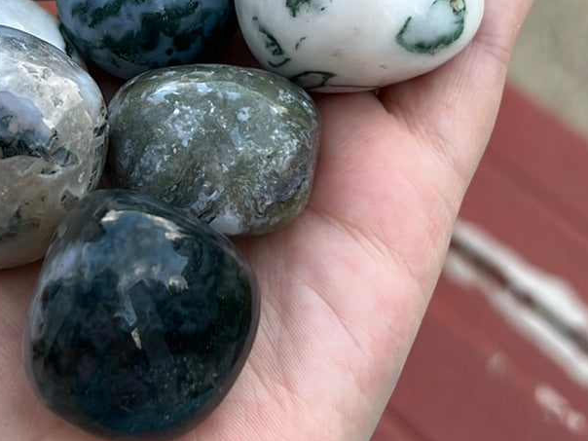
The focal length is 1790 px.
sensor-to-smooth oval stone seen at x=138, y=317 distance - 207 millimeters
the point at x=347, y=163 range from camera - 235 millimeters
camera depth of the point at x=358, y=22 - 231 millimeters
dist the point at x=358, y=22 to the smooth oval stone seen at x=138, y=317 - 50 millimeters
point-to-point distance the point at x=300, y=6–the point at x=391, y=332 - 43 millimeters
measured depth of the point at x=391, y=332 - 225 millimeters
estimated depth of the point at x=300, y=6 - 232 millimeters
